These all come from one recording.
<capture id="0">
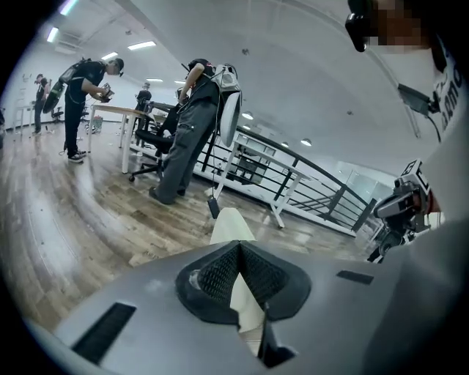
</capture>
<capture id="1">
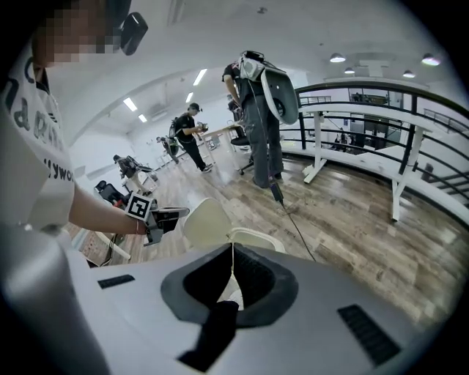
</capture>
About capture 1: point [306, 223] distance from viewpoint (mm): 780
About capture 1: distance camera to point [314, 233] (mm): 693
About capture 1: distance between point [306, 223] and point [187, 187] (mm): 2046
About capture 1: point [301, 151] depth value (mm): 1551
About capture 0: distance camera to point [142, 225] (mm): 643
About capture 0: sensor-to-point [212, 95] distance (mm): 704
